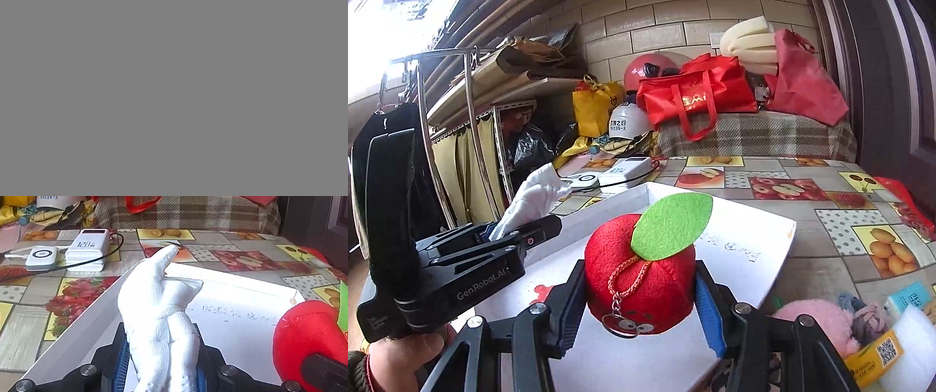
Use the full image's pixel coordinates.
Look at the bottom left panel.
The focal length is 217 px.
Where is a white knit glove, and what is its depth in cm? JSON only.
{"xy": [160, 316], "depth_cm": 9.1}
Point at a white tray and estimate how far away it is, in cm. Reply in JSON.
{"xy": [247, 302], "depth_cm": 30.1}
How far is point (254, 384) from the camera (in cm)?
6.7
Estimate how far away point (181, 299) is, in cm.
9.9
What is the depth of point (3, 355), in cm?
17.8
